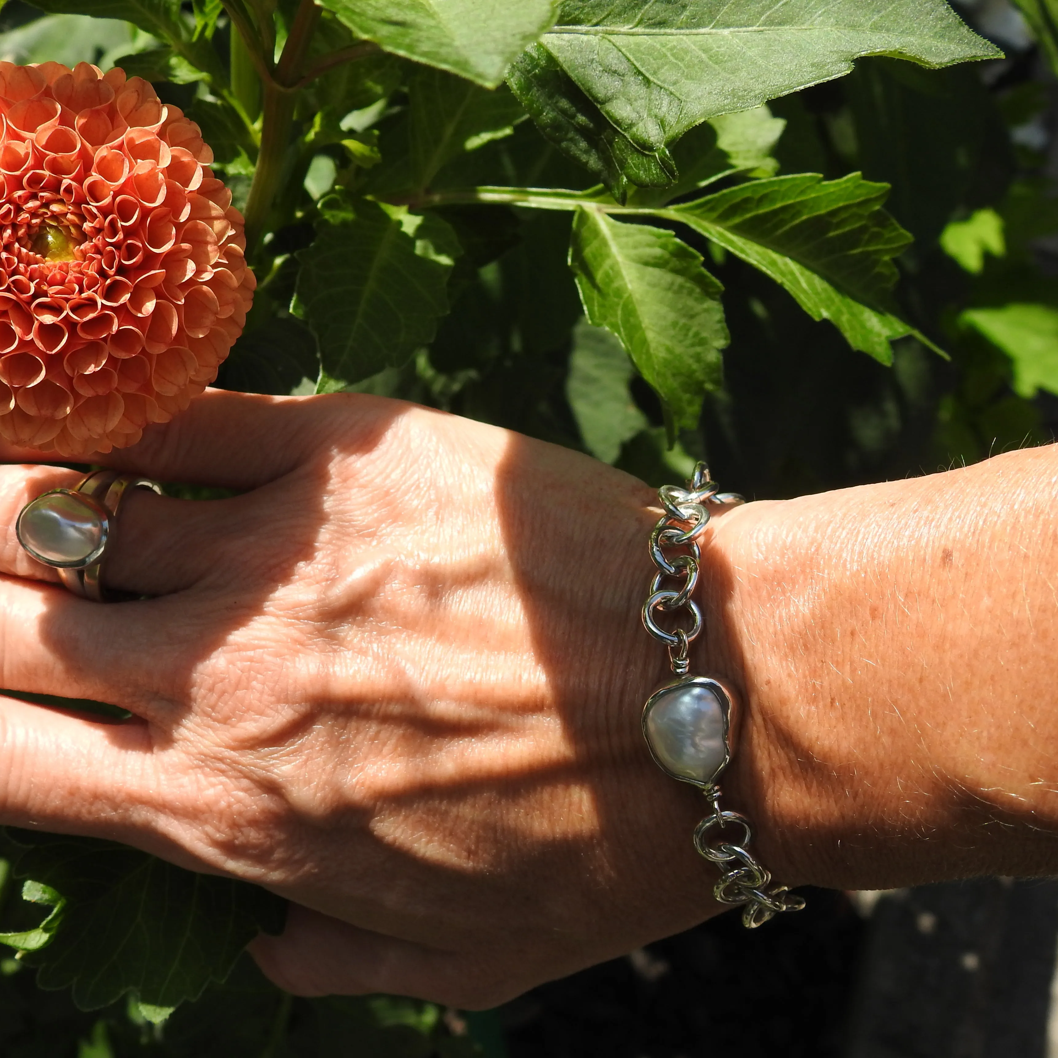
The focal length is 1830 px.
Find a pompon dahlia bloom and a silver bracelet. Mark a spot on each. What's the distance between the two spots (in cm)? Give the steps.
Pompon dahlia bloom: at (53, 257), depth ≈ 23.9 cm
Silver bracelet: at (702, 704), depth ≈ 26.3 cm
Difference in the image plane ≈ 10.7 cm
Depth difference = 26.3 - 23.9 = 2.4 cm
Total distance = sqrt(difference in the image plane^2 + depth difference^2) = sqrt(10.7^2 + 2.4^2) = 11.0 cm
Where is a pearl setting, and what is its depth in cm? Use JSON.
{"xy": [690, 728], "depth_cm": 26.2}
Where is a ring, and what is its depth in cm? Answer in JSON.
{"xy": [77, 528], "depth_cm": 27.0}
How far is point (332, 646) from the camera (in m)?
0.273
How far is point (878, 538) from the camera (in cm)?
26.8
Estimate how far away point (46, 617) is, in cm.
28.1
